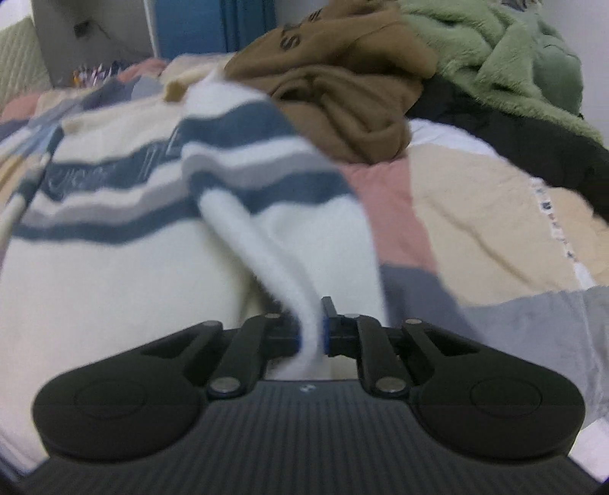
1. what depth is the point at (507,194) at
Approximately 30.9 centimetres.
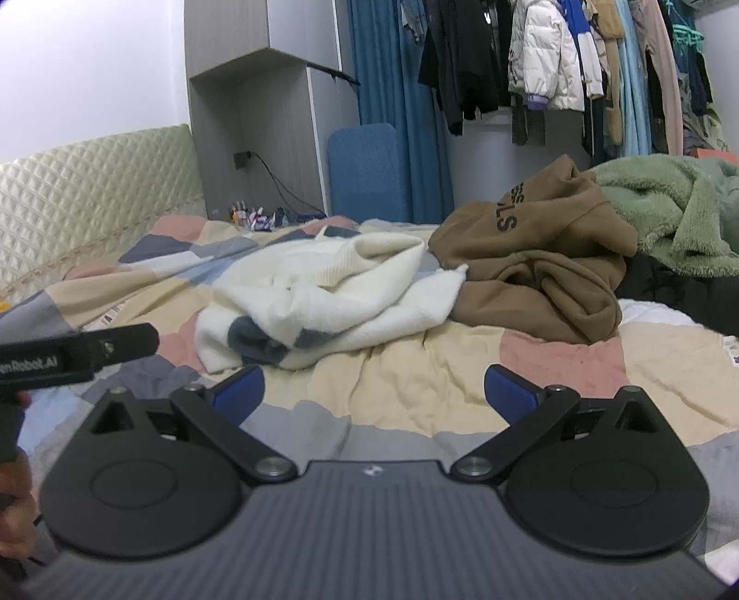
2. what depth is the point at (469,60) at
Approximately 120.8 centimetres.
